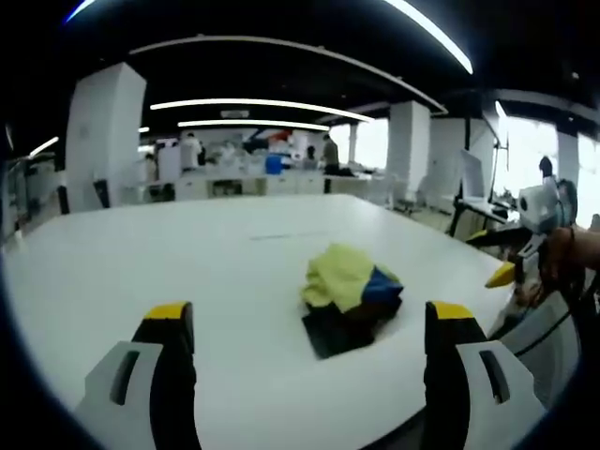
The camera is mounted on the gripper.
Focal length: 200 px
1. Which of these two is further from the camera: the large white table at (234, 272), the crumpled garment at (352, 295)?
That would be the large white table.
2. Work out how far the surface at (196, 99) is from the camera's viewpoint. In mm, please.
I'd estimate 3648 millimetres.
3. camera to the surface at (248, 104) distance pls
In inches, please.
Depth: 207.3 inches.
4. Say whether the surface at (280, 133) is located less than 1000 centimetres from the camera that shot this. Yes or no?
yes
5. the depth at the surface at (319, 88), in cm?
398.8 centimetres, roughly.
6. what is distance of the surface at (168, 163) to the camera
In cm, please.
192.4 centimetres from the camera.
